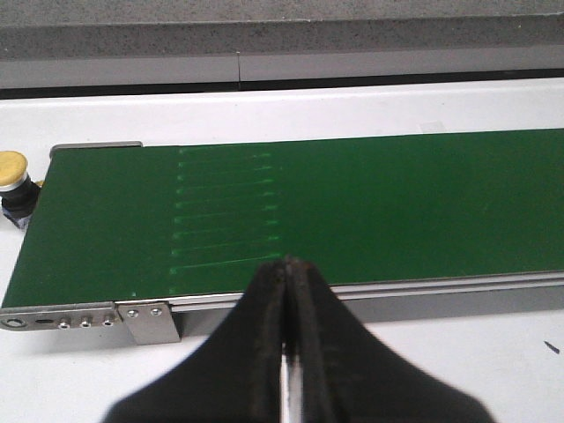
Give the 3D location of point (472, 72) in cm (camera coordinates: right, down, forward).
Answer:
(24.5, -15.4, 56.1)

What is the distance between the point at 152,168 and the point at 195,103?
7.06 inches

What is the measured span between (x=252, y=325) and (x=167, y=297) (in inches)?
9.03

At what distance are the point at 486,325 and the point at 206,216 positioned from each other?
24.6 centimetres

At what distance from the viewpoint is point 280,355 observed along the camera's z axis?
8.7cm

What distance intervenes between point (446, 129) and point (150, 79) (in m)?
0.36

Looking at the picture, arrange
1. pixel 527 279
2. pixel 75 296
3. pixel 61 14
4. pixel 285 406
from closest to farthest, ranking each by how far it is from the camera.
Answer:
pixel 285 406, pixel 75 296, pixel 527 279, pixel 61 14

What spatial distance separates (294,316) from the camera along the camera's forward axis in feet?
0.32

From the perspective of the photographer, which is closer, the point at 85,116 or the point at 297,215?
the point at 297,215

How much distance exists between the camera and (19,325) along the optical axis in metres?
0.29

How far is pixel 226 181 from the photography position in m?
0.36

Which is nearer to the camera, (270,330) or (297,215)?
(270,330)

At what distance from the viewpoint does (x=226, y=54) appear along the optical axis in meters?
0.50

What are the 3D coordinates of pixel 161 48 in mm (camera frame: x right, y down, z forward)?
(-135, -159, 484)

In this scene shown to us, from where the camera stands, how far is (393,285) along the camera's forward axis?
1.008 feet

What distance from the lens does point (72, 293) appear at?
0.965 feet

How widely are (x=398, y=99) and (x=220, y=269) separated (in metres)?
0.35

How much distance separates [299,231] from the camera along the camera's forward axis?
0.33 metres

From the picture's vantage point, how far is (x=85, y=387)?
0.32 m

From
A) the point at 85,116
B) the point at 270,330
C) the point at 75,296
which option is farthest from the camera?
the point at 85,116

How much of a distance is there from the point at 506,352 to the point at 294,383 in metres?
0.32

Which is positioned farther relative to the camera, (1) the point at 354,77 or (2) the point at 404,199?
(1) the point at 354,77

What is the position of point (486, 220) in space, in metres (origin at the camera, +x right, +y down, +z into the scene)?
(0.160, 0.023, 0.342)
